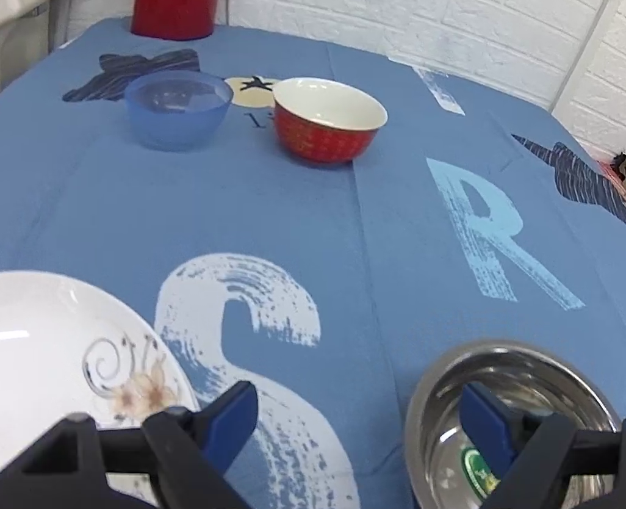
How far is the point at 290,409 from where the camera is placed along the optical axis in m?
0.238

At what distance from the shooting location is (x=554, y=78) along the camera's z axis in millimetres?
785

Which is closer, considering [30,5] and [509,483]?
[509,483]

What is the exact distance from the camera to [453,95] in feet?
2.270

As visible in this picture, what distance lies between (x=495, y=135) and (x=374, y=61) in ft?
0.836

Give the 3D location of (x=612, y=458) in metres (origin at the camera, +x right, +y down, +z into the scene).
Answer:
(0.065, 0.045, 0.077)

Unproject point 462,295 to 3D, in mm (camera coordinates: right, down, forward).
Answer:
(114, 31, 335)

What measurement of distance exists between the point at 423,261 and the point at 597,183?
1.429ft

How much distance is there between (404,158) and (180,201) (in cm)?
24.8

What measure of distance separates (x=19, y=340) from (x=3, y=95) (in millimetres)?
385

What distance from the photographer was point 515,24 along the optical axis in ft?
2.349

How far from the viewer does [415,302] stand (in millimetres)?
319

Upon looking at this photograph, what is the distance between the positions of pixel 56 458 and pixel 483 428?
0.366ft

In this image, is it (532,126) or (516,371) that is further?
(532,126)

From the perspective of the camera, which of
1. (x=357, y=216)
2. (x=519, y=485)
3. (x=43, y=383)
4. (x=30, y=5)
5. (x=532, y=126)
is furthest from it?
(x=532, y=126)

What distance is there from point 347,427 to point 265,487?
2.28 inches

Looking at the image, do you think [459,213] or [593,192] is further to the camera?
[593,192]

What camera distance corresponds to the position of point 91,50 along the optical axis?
54.5cm

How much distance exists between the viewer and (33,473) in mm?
70

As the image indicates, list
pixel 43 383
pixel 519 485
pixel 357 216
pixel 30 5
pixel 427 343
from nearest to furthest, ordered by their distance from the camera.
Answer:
pixel 519 485
pixel 43 383
pixel 427 343
pixel 357 216
pixel 30 5

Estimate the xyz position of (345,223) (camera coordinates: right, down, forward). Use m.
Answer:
(0.026, -0.026, 0.369)

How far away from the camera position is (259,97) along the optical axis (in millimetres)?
511

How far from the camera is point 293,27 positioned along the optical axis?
0.734 metres
